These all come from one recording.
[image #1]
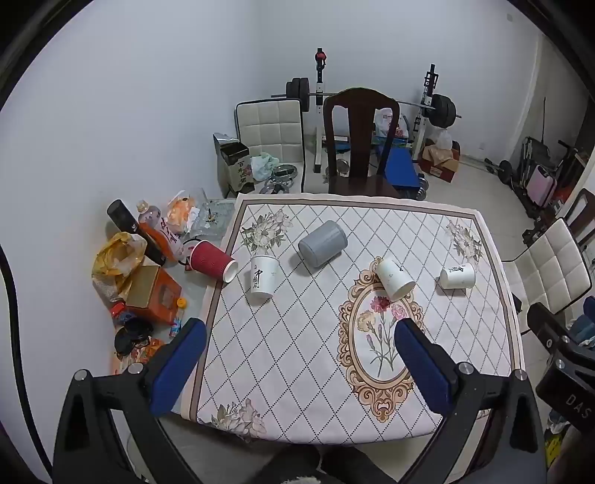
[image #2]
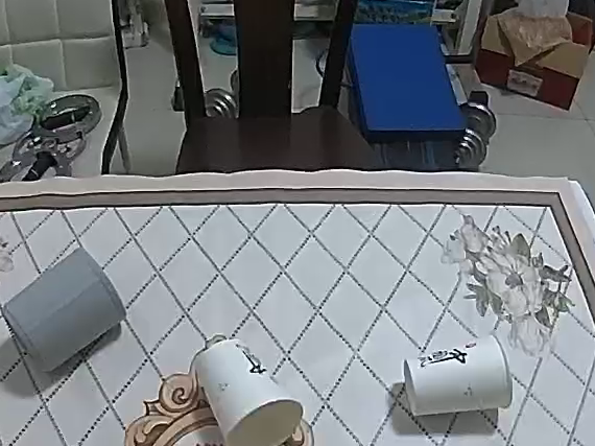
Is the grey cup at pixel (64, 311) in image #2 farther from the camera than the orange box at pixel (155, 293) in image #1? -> yes
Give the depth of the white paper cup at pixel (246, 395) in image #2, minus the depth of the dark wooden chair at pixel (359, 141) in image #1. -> -61.2 centimetres
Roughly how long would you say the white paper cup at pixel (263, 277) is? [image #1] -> approximately 9.7 centimetres
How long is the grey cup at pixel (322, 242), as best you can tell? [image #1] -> approximately 12.0 centimetres
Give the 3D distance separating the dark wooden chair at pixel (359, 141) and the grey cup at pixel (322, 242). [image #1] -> approximately 87.6 centimetres
